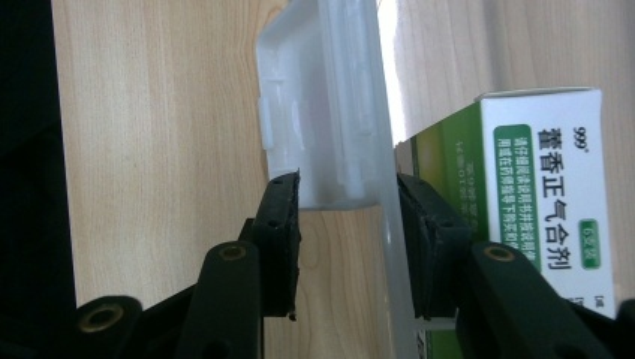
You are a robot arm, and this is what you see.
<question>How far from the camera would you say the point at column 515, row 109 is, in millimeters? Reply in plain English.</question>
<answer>Relative to the camera, the point at column 515, row 109 sits at a depth of 77 mm.</answer>
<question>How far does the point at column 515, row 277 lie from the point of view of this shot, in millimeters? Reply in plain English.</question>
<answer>Looking through the camera, the point at column 515, row 277 is about 59 mm away.</answer>
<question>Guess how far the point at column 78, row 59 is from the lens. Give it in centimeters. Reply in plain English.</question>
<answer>The camera is separated from the point at column 78, row 59 by 18 cm.</answer>
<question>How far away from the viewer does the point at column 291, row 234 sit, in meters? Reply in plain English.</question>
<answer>The point at column 291, row 234 is at a depth of 0.08 m.</answer>
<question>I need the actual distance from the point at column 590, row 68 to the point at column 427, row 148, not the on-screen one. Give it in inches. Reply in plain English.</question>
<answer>As the crow flies, the point at column 590, row 68 to the point at column 427, row 148 is 5 in.</answer>
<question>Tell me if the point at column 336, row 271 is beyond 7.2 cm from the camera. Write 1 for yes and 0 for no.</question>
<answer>1</answer>
